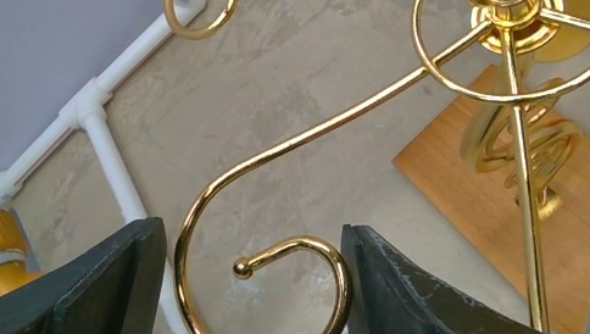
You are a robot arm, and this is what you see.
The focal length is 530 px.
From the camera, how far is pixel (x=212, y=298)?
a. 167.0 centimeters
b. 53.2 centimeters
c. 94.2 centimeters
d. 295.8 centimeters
b. 53.2 centimeters
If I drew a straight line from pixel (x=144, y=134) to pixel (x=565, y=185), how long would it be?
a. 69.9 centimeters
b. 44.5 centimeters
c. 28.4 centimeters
b. 44.5 centimeters
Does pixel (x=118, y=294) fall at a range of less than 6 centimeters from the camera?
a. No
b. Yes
a. No
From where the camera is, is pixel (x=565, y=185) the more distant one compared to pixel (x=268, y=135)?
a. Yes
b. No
b. No
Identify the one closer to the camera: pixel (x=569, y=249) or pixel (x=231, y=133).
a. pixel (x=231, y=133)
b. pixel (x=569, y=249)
b. pixel (x=569, y=249)
